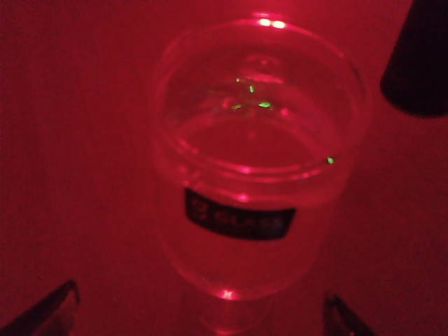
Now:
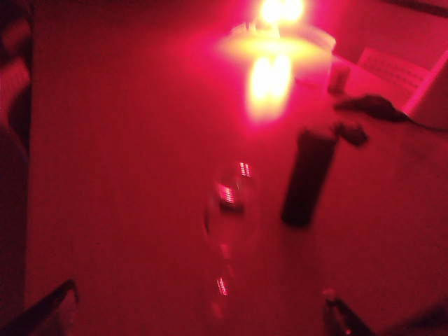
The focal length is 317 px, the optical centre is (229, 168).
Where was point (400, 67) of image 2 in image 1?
out of view
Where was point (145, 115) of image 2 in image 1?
out of view
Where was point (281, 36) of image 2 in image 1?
out of view
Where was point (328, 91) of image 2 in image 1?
out of view
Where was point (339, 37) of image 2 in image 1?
out of view
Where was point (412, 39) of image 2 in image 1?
out of view
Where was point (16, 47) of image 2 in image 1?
out of view
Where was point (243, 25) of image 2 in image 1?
out of view
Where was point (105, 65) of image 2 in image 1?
out of view
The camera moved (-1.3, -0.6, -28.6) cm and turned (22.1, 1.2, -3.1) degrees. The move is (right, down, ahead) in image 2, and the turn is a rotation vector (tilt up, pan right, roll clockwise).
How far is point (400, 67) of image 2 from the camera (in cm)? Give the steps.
In image 1: out of view, so can't triangulate
Depth by eye ≈ 142.7 cm
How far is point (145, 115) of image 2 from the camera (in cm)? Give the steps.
In image 1: out of view, so can't triangulate
Depth by eye ≈ 96.6 cm
